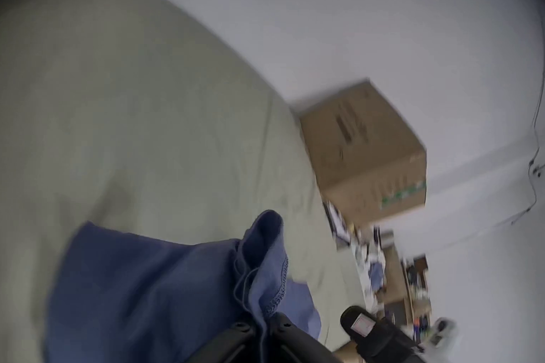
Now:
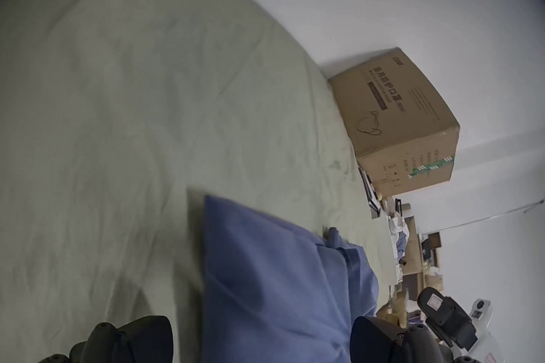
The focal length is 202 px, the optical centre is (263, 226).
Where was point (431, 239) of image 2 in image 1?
[417, 264]
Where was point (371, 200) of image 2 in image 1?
[336, 232]
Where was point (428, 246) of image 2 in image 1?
[414, 271]
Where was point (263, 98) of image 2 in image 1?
[191, 146]
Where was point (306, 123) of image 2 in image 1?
[246, 163]
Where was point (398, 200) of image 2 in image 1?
[376, 229]
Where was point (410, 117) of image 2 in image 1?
[374, 146]
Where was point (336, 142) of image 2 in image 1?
[289, 178]
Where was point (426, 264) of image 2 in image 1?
[412, 289]
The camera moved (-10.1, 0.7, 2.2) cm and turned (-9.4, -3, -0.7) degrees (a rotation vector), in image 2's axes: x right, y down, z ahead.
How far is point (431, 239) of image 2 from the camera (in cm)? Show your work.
Same point in image 1: (417, 264)
Lens distortion: too large to triangulate
Depth ≈ 227.5 cm
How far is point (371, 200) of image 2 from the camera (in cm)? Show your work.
Same point in image 1: (336, 232)
Lens distortion: too large to triangulate
Depth ≈ 74.1 cm
